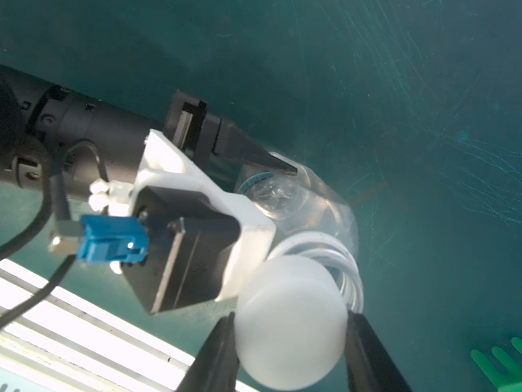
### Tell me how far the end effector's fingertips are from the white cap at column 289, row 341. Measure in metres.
0.007 metres

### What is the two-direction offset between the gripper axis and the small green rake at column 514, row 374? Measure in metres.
0.259 metres to the right, 0.226 metres down

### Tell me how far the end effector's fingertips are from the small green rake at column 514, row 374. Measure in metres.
0.363 metres

